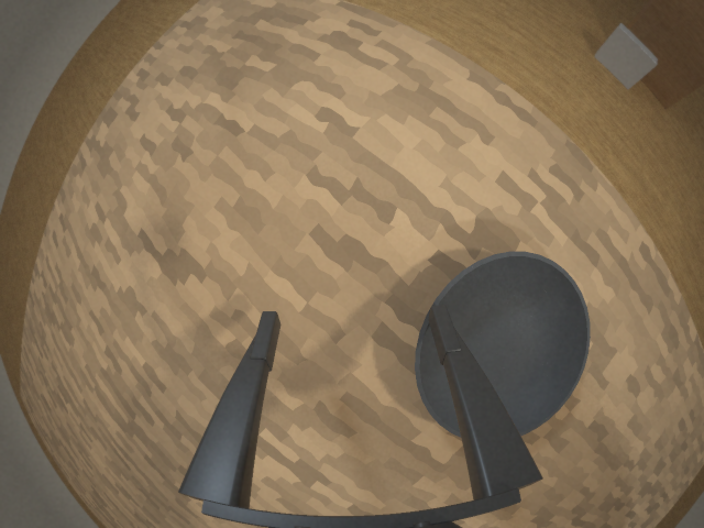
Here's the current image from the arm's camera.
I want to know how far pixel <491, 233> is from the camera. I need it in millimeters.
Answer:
181 millimeters.
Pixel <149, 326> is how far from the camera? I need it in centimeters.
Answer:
21.3 centimeters.
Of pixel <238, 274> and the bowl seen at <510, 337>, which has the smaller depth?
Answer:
The bowl seen at <510, 337>.
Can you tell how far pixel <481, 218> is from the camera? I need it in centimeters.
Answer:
18.2 centimeters.
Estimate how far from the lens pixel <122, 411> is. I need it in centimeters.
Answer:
21.8 centimeters.
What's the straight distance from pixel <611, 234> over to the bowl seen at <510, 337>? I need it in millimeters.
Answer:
130 millimeters.
